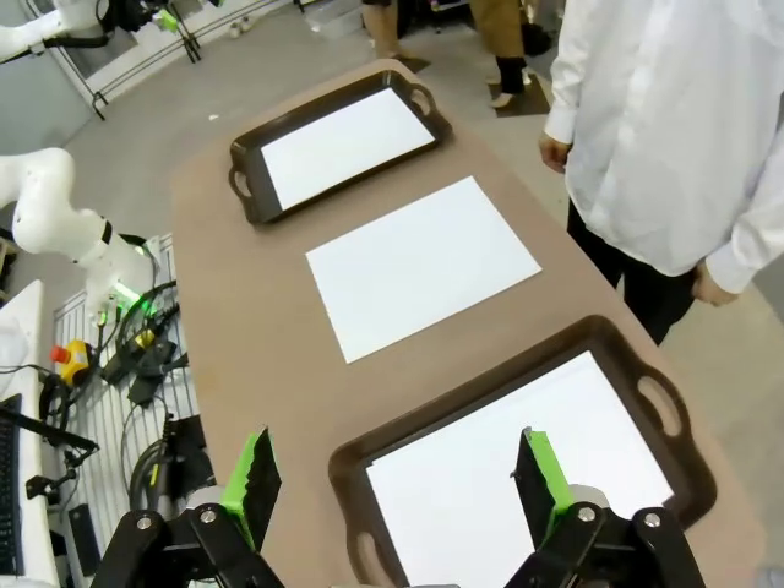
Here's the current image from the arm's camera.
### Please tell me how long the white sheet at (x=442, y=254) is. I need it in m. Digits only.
0.293

